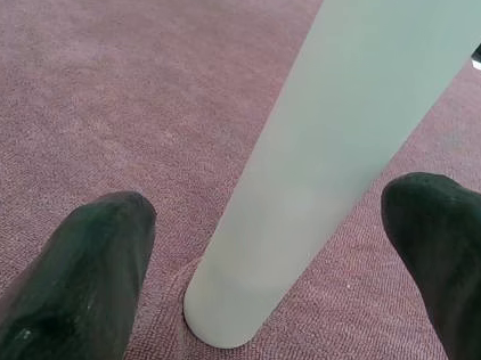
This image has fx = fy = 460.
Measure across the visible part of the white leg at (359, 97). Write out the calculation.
Actual span ≈ 2.9 cm
Edges: (300, 51), (407, 134)
Apparent span = √((407 - 300)² + (134 - 51)²) = 135 px
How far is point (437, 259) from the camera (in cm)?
8.9
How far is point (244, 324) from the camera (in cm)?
13.7
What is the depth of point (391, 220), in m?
0.111
